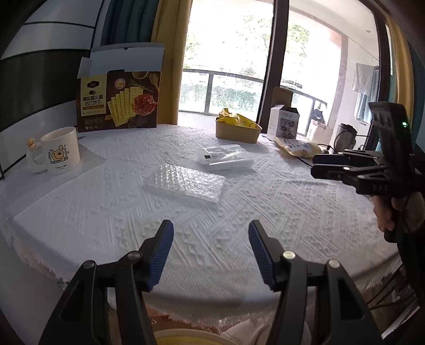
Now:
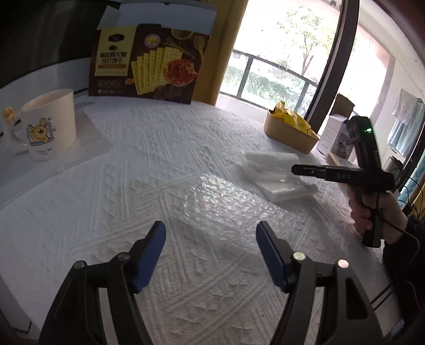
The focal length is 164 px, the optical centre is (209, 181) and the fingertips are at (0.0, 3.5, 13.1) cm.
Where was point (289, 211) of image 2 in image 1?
[223, 177]
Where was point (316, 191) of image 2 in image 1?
[254, 164]
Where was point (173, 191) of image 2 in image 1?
[144, 175]
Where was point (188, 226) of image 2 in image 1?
[152, 188]
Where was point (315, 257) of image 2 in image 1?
[245, 200]
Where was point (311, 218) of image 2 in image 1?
[243, 179]
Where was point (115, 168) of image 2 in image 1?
[110, 169]
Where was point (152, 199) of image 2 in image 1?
[132, 179]
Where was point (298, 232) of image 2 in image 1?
[229, 187]
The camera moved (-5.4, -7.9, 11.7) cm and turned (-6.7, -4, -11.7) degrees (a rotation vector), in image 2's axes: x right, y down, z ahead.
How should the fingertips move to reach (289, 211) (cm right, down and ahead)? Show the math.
Same point in image 1: (223, 177)
Lens distortion: too large to triangulate
Depth: about 19.9 cm
Right of the camera: about 10.8 cm
Down from the camera: about 4.2 cm
From the fingertips = (right, down, depth) - fingertips = (10.8, 4.2, 19.9) - (0.0, 3.5, 13.1) = (10.8, 0.7, 6.8) cm
Between the fingers? no
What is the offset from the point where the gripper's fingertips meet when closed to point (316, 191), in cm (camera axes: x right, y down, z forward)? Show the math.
Same point in image 1: (254, 164)
Lens distortion: too large to triangulate
Depth: about 25.2 cm
Right of the camera: about 19.5 cm
Down from the camera: about 1.8 cm
From the fingertips = (right, down, depth) - fingertips = (19.5, 1.8, 25.2) - (0.0, 3.5, 13.1) = (19.5, -1.7, 12.1) cm
Between the fingers? no
